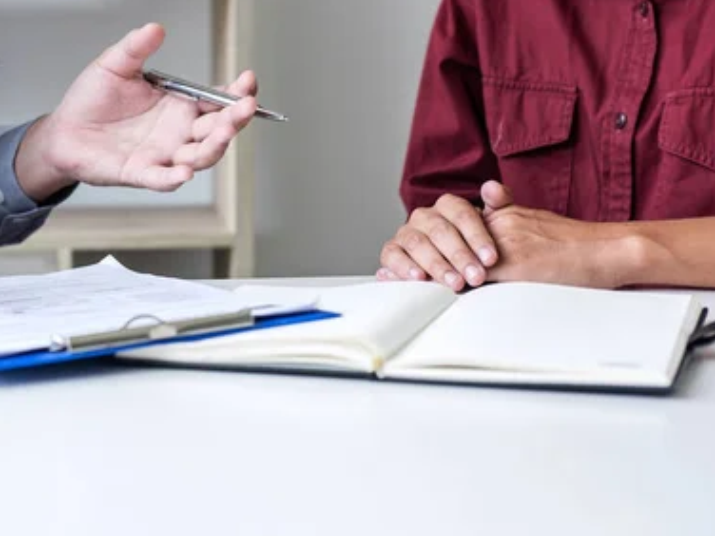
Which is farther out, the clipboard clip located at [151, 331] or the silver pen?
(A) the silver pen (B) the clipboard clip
A
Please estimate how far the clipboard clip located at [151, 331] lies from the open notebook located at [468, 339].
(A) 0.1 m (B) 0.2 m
B
